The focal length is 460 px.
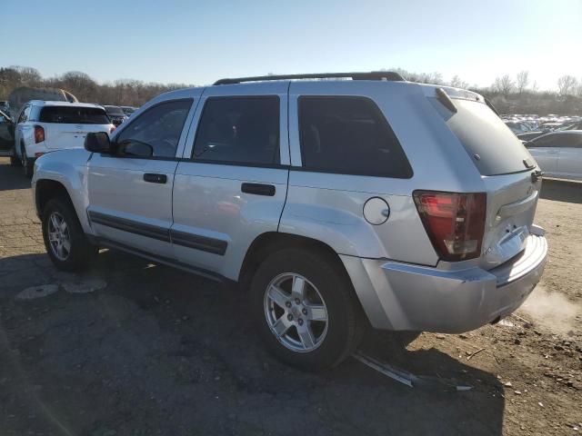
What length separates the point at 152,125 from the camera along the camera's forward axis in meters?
4.06

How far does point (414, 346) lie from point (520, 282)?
106 cm

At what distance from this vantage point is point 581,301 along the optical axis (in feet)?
14.6

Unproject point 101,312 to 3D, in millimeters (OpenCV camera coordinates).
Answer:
(-1627, 808, 3938)

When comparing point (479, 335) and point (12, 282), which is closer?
point (479, 335)

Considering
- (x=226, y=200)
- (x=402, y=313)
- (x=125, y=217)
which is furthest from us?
(x=125, y=217)

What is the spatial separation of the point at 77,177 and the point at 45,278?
1.10 metres

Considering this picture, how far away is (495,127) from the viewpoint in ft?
10.2

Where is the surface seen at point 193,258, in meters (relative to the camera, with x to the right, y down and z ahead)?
(-0.78, 0.32, 3.65)

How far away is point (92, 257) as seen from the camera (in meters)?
4.88

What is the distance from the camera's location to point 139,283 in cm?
461

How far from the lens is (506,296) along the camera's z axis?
2648mm

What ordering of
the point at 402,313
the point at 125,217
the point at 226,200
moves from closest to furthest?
the point at 402,313 → the point at 226,200 → the point at 125,217

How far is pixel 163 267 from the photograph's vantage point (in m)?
5.09

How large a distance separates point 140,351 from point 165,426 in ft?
2.89

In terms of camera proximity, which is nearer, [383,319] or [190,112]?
[383,319]

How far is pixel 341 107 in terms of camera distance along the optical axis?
2.93 metres

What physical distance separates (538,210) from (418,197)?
778 cm

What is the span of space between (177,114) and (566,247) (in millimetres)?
5482

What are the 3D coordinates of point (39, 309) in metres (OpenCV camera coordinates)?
(-2.16, 0.78, 3.94)

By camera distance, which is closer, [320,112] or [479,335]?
[320,112]

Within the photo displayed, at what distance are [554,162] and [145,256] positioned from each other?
12033 millimetres

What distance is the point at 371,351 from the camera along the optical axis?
3.41m
